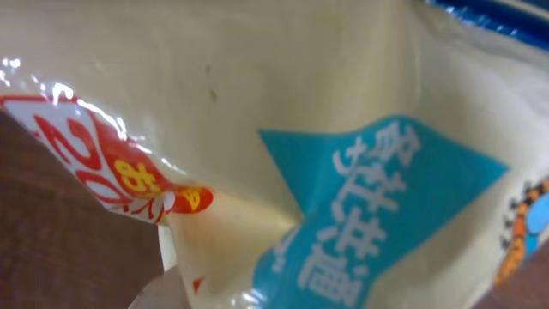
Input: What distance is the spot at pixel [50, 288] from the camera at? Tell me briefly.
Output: In camera coordinates, the spot at pixel [50, 288] has a depth of 32.2cm.
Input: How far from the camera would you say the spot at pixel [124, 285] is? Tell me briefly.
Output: Seen from the camera, the spot at pixel [124, 285] lies at a depth of 30.6cm.
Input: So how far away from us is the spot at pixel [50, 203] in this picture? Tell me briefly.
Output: The spot at pixel [50, 203] appears at a camera distance of 36.8cm.
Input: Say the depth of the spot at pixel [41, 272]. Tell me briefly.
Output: The spot at pixel [41, 272] sits 33.2cm from the camera.
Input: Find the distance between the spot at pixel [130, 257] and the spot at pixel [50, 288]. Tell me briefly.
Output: The spot at pixel [130, 257] and the spot at pixel [50, 288] sit about 10.5cm from each other.
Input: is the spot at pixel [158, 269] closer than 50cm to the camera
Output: yes
